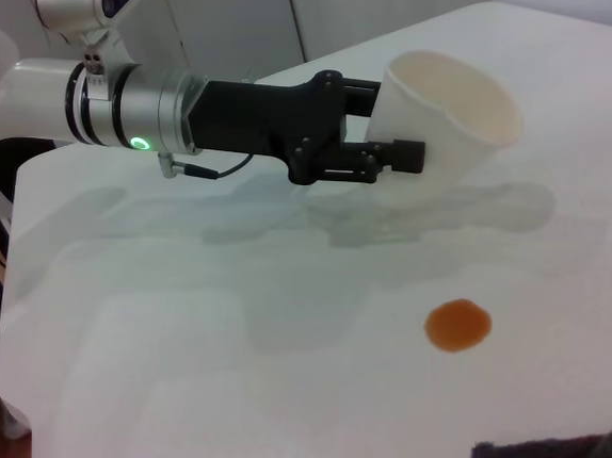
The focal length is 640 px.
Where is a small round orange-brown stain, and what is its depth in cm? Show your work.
Pixel: (459, 324)
Opposite edges: (428, 337), (487, 313)
Apparent size = √((487 − 428)² + (337 − 313)²) = 64 px
True size ≈ 3.4 cm
Distance = focal length × true size / apparent size = 640 × 3.4 / 64 = 34.0 cm
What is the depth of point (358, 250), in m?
0.411
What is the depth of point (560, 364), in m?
0.295
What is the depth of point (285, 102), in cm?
37.6
